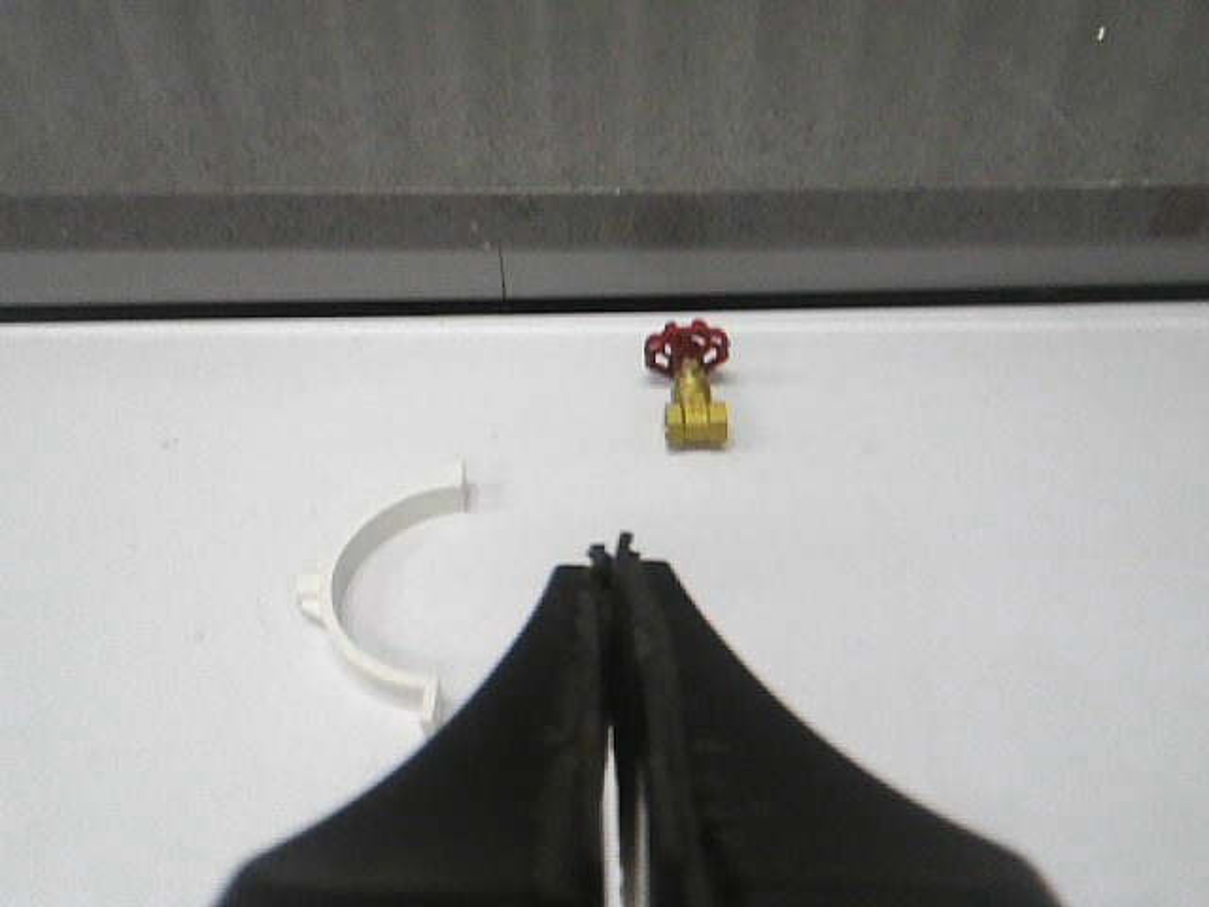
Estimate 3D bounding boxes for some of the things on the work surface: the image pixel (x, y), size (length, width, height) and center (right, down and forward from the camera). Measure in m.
1. white curved plastic part: [320, 592]; [0.136, 0.072, 0.017]; [-0.109, 0.065, 0.448] m
2. brass valve: [694, 418]; [0.070, 0.045, 0.037]; [0.048, -0.038, 0.534] m

